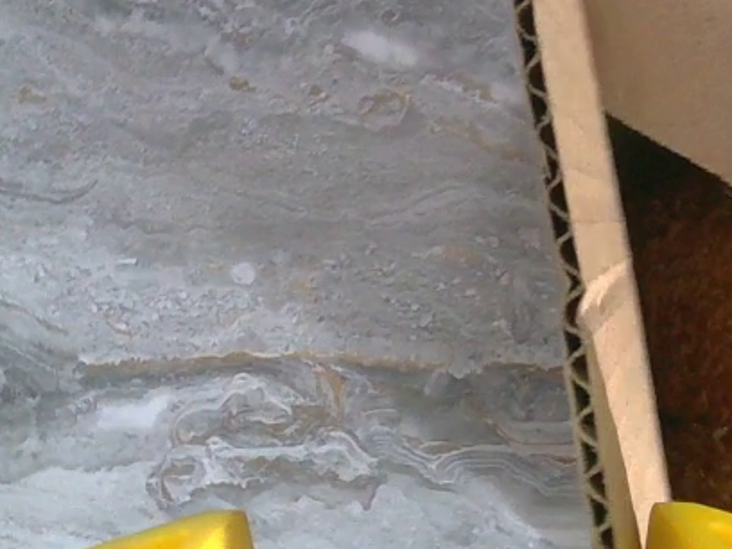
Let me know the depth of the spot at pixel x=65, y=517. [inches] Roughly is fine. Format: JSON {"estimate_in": 13}
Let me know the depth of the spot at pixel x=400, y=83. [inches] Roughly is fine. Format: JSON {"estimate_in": 12}
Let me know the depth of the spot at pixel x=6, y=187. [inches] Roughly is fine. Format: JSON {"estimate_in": 13}
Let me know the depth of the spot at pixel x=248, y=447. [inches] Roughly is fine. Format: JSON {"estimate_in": 13}
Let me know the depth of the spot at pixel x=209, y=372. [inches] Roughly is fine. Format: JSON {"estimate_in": 13}
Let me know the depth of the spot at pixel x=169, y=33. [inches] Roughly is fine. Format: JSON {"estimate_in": 13}
